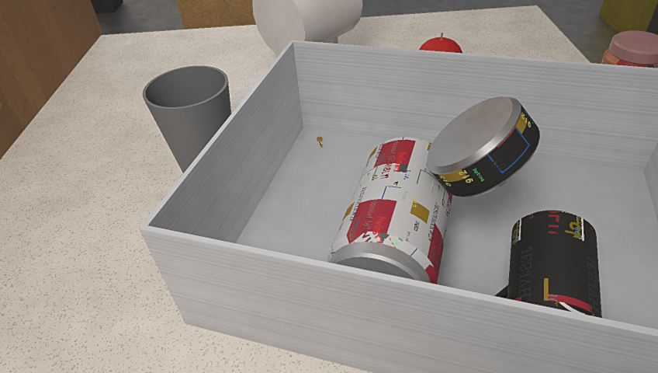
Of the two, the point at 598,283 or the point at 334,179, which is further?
the point at 334,179

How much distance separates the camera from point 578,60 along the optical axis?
69.6 cm

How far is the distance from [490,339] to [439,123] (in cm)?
30.6

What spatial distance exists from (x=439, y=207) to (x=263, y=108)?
0.688 ft

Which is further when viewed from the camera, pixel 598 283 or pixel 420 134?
pixel 420 134

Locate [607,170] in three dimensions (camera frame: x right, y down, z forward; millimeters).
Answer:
(304, -17, 507)

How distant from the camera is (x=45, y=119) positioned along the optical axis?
664 millimetres

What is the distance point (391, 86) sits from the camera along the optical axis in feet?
1.73

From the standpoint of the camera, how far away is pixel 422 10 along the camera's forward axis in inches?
100.78

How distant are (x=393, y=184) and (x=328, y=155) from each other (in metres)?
0.20

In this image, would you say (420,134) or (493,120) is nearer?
(493,120)

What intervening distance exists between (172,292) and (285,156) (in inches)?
9.23

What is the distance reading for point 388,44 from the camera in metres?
0.77

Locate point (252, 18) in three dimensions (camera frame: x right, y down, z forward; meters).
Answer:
(-0.296, -0.650, 1.796)

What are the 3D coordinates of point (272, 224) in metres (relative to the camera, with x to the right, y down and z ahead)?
(-0.058, 0.039, 0.477)

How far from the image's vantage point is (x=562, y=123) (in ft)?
1.62

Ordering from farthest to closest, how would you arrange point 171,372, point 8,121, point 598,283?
point 8,121 → point 171,372 → point 598,283

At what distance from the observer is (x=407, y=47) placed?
0.76 m

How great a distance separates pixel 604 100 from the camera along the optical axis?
466 mm

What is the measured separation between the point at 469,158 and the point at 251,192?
232mm

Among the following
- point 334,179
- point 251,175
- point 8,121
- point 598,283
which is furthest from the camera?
point 8,121

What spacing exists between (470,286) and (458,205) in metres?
0.10

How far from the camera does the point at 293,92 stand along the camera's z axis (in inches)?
21.69
